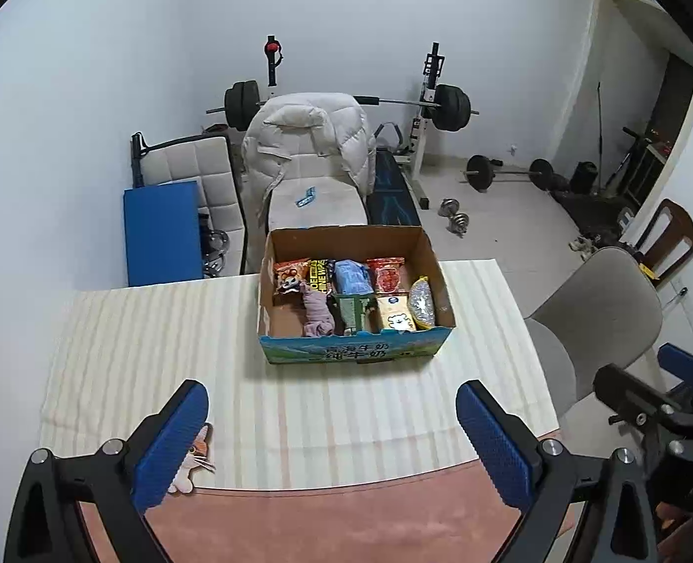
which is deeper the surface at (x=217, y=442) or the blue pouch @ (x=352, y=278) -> Farther: the blue pouch @ (x=352, y=278)
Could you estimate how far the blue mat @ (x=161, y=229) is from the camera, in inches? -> Roughly 36.0 in.
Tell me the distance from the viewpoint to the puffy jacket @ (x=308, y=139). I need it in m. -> Maybe 1.272 m.
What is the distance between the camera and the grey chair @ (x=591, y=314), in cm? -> Its depth is about 77.9 cm.
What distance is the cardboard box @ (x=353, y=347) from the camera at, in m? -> I'd say 0.504 m.
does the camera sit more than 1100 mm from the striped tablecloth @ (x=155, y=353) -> No
